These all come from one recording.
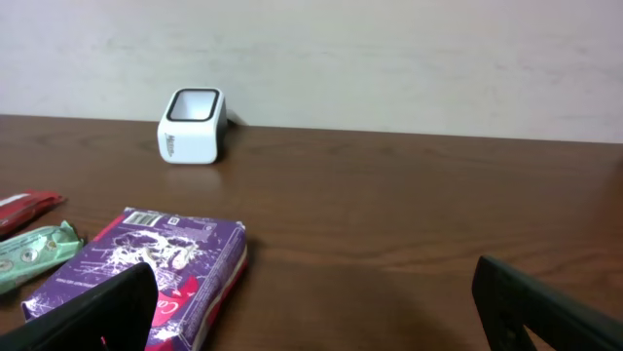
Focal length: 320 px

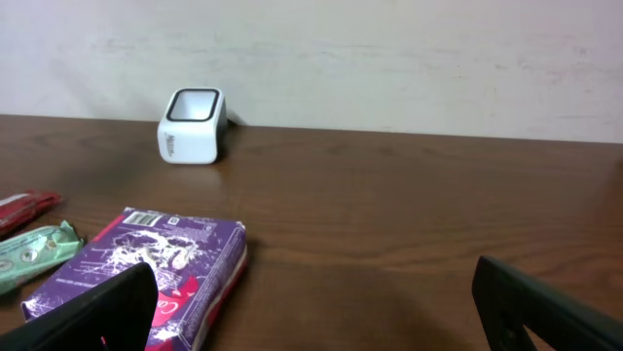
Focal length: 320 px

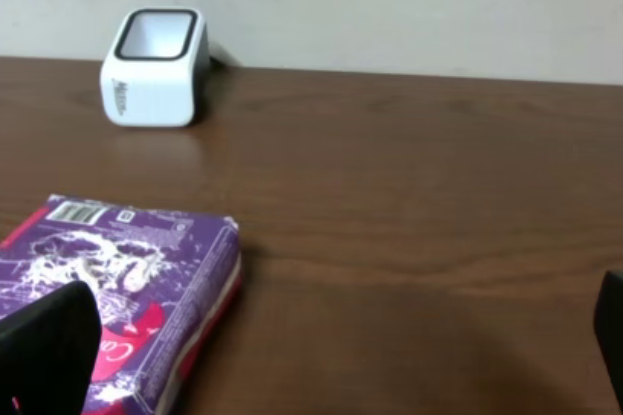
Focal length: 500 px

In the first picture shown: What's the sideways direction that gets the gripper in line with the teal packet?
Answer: left
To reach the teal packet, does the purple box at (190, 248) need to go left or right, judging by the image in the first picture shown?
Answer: left
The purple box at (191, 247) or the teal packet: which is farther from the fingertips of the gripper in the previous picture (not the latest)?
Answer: the teal packet
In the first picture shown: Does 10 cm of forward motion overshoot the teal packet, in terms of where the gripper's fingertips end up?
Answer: nope
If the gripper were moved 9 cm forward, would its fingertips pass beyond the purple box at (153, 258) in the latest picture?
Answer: nope
